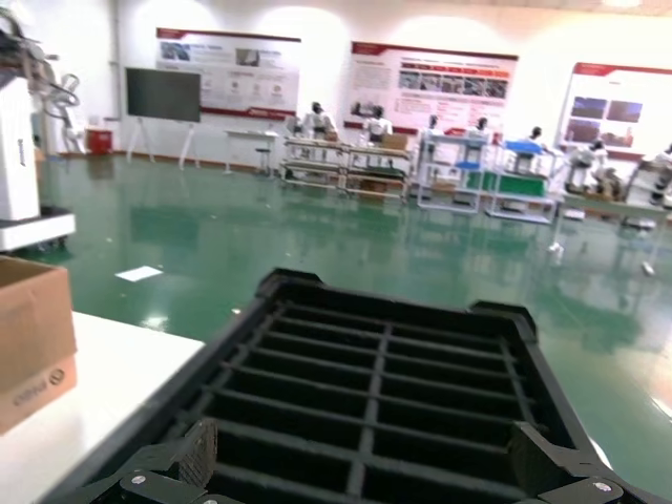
Input: Seen from the camera, which is farther off, the cardboard box near [32, 335] or the spot at pixel [317, 32]? Reply in plain English.
Output: It's the spot at pixel [317, 32].
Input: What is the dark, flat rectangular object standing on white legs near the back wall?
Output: It is a large display screen or board on a stand.
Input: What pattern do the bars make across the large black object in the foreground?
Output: The bars cross each other to make a grid of rectangular openings.
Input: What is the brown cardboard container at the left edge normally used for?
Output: It is normally used for packing, storing or shipping things.
Input: How far is the spot at pixel [4, 219] from where the picture was taken? Reply in plain English.
Output: The camera is 2.69 m from the spot at pixel [4, 219].
